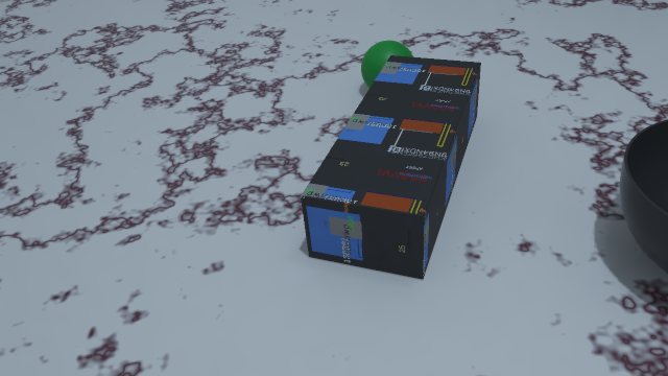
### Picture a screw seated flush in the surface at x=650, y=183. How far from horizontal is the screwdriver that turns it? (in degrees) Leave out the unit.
31

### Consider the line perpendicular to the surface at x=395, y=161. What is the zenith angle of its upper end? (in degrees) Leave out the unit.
0

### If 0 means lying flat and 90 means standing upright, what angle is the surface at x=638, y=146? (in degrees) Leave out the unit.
87

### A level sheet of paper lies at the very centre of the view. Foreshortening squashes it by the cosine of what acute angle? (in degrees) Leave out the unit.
53

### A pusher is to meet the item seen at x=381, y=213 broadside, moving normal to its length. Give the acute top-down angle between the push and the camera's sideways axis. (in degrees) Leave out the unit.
23

